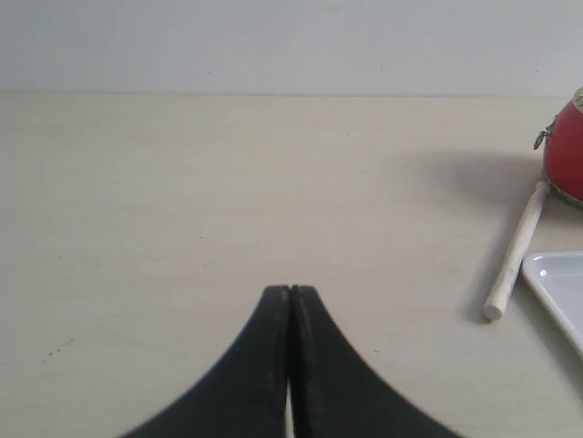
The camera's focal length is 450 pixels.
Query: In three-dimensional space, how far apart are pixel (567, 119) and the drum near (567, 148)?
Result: They're about 3.1 cm apart.
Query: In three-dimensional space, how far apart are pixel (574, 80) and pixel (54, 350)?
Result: They're about 79.6 cm apart.
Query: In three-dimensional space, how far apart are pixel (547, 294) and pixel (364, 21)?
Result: They're about 43.2 cm apart.
